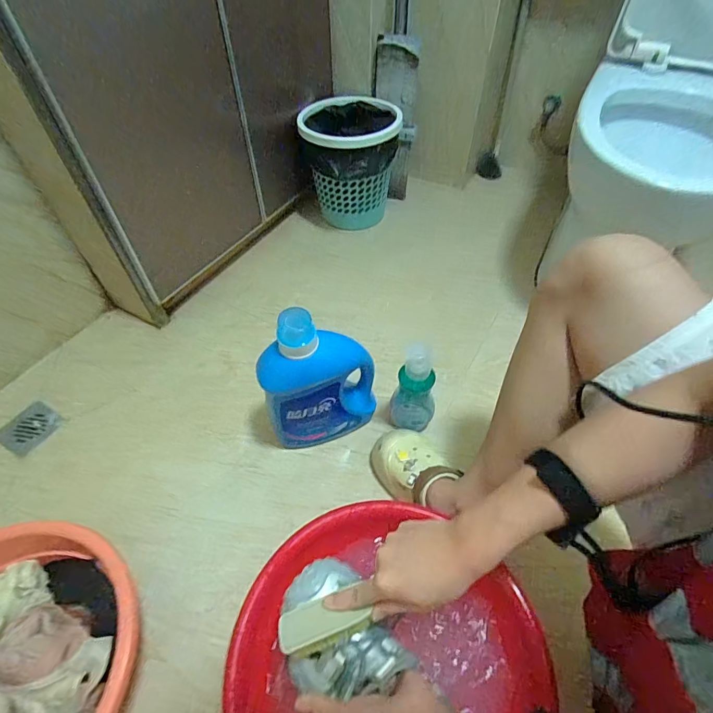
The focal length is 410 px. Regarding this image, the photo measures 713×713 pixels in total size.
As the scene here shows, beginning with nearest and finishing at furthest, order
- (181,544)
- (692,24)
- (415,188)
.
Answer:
1. (181,544)
2. (692,24)
3. (415,188)

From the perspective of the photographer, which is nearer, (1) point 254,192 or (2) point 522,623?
(2) point 522,623

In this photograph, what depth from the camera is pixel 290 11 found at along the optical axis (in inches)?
36.85

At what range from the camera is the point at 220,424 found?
2.614ft

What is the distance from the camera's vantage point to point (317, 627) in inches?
15.79

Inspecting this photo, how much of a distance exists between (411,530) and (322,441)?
381 mm

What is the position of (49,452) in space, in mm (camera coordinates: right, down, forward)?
(-574, 179, 760)

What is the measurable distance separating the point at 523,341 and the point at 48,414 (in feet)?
2.942

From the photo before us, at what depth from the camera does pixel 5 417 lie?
0.808 meters

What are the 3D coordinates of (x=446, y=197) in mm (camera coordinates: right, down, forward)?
(292, -514, 1310)

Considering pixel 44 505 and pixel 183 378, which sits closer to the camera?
pixel 44 505

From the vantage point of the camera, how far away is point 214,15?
777mm

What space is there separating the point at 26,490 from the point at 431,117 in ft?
4.419

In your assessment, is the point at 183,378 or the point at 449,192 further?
the point at 449,192

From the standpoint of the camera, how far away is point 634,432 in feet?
1.042

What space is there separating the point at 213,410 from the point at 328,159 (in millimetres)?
657

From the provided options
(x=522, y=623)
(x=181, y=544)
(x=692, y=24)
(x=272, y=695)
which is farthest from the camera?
(x=692, y=24)

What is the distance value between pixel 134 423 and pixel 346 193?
748 mm

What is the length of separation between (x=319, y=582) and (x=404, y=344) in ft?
1.926

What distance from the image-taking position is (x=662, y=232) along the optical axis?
0.984 m

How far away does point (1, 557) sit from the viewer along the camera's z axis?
55.9 centimetres

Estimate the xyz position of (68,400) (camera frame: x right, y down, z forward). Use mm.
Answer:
(-595, 91, 837)

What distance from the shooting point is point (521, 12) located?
98.2 cm
